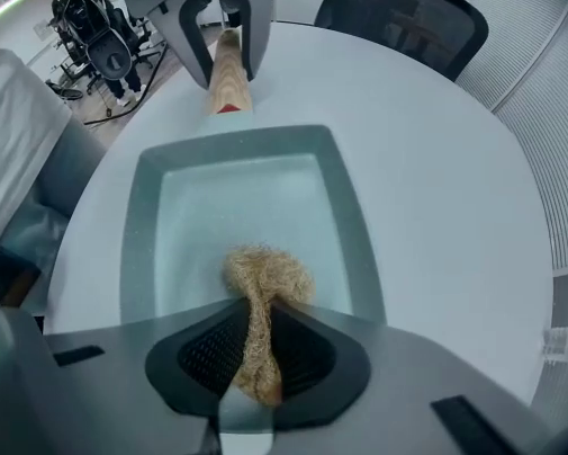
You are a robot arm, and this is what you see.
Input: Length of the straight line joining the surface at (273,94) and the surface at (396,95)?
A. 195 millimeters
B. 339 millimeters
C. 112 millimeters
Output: A.
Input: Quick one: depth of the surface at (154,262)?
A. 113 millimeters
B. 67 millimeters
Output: A.
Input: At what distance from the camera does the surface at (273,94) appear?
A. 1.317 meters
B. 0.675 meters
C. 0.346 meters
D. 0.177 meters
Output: D.
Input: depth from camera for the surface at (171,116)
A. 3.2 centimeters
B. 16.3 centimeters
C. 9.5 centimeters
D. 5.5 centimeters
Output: B.
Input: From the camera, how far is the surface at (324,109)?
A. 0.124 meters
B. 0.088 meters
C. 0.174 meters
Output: C.
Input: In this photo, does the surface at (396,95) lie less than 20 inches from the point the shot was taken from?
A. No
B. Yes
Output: B.
